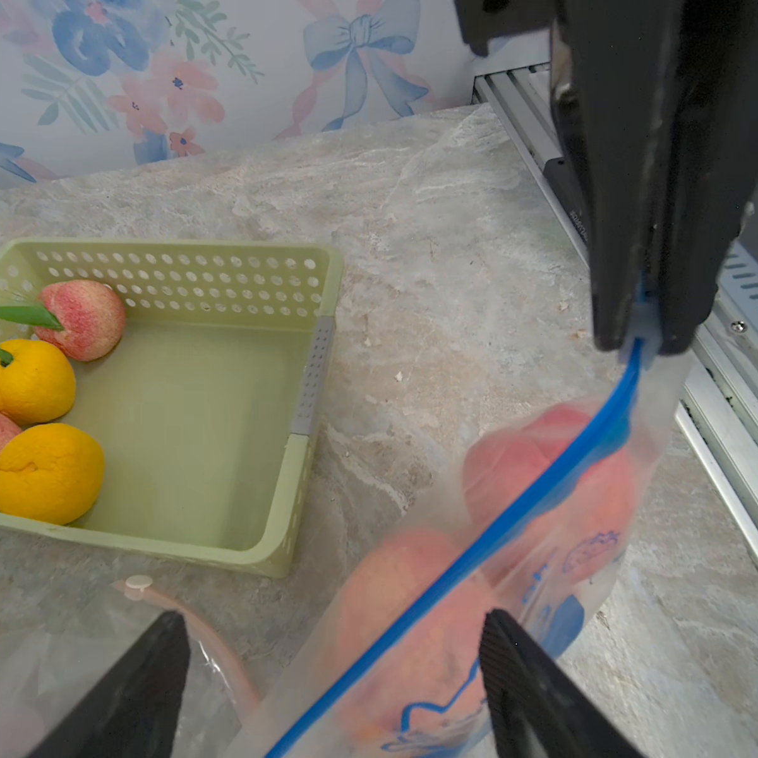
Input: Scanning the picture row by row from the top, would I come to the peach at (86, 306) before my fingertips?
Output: Yes.
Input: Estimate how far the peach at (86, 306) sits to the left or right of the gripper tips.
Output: For the peach at (86, 306): 20.4 cm left.
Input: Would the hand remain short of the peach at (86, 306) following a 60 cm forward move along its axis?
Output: no
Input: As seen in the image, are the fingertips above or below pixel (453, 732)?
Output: In the image, the fingertips are above pixel (453, 732).
